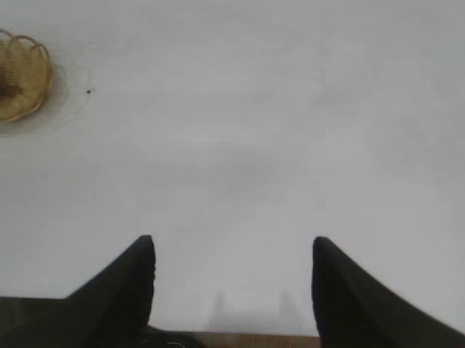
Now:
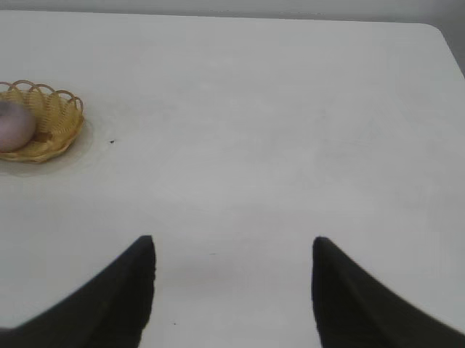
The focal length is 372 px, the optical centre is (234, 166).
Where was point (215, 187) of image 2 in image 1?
[204, 142]
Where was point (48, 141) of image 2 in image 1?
[18, 95]
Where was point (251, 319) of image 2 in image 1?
[245, 280]
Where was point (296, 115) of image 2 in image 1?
[290, 50]
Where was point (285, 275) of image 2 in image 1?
[279, 235]
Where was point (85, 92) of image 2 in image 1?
[50, 28]
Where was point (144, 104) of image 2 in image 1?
[119, 42]
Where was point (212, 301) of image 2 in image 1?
[208, 264]
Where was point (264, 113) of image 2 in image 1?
[255, 48]
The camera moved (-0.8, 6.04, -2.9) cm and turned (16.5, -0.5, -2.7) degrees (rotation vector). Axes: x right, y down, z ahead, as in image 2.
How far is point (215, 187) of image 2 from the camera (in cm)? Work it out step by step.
Same point in image 1: (204, 142)
Lens distortion: small
With the camera's turn undone = (204, 142) rotated by (-16.5, 0.5, 2.7) degrees = (205, 249)
Parallax in y = 249 − 187 = 62 px
Pixels from centre = 249 − 166 = 83 px
Depth = (focal length × move down − pixels from centre × move ahead) ÷ parallax = (372 × 6.04 − 83 × (-2.9)) ÷ 62 = (2246.88 − (-240.7)) ÷ 62 = 2487.58 ÷ 62 = 40.1 cm
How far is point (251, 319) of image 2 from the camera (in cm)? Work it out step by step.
Same point in image 1: (245, 280)
Lens distortion: small
With the camera's turn undone = (245, 280) rotated by (-16.5, 0.5, 2.7) degrees = (241, 413)
Parallax in y = 413 − 319 = 94 px
Pixels from centre = 413 − 166 = 247 px
Depth = (focal length × move down − pixels from centre × move ahead) ÷ parallax = (372 × 6.04 − 247 × (-2.9)) ÷ 94 = (2246.88 − (-716.3)) ÷ 94 = 2963.18 ÷ 94 = 31.5 cm
